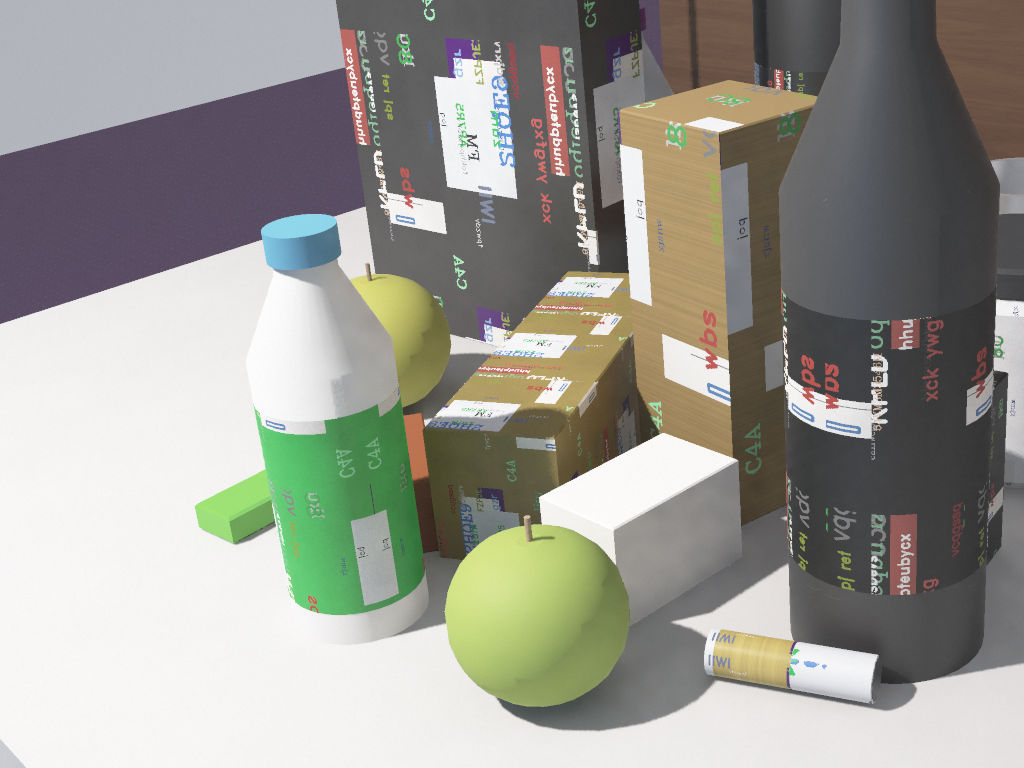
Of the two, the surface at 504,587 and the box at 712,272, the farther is the box at 712,272.
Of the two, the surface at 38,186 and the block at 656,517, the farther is the surface at 38,186.
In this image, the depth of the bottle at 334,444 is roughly 58.9 cm.
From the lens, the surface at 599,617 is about 54.6 cm away.
